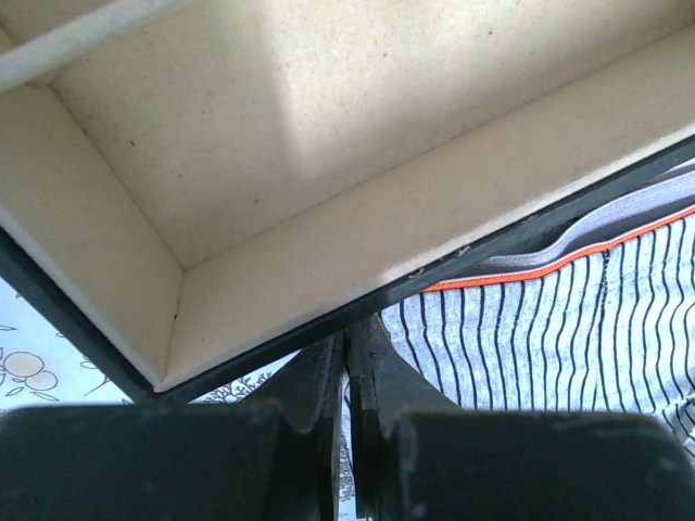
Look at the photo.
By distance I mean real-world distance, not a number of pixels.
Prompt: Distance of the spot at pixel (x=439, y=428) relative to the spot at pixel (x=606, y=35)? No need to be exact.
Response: Just about 5 inches.

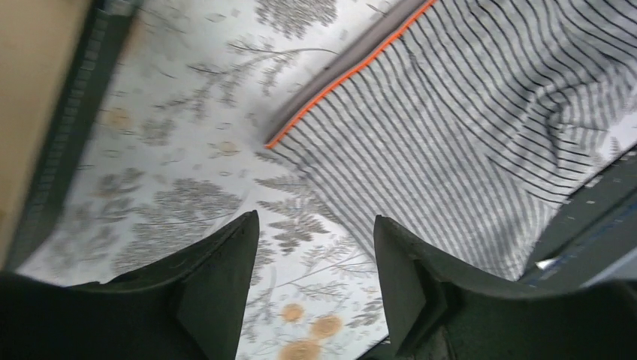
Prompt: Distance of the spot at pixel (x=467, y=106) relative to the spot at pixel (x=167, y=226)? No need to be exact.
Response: Just about 9 inches.

